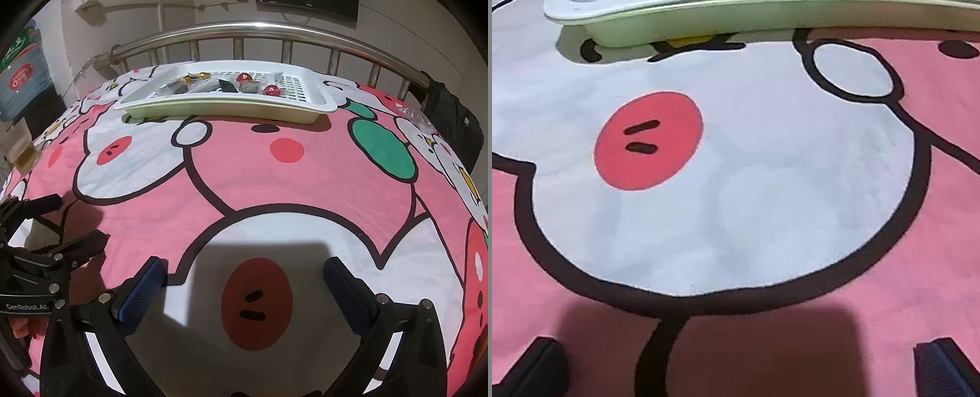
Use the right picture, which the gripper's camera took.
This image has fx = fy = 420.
Operator: Find the real distance, not the image one, between the spot at pixel (567, 157) and the spot at pixel (726, 353). (in cm)
Robot: 10.2
Operator: Need depth of the spot at pixel (512, 354) from the camera. (in cm)
Robot: 10.8
Operator: Please tell me the depth of the spot at pixel (726, 353) as seen from the camera. (in cm)
Robot: 11.1
Operator: Depth reading at the spot at pixel (952, 133)? (in cm)
Robot: 17.0
